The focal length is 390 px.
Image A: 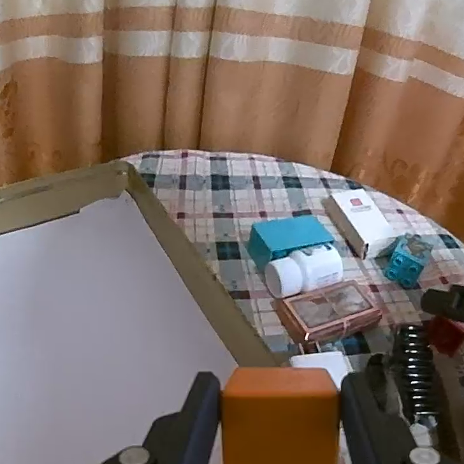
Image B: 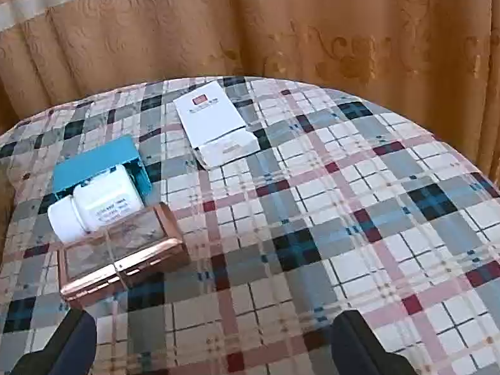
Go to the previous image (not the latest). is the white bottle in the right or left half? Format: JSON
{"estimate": "right"}

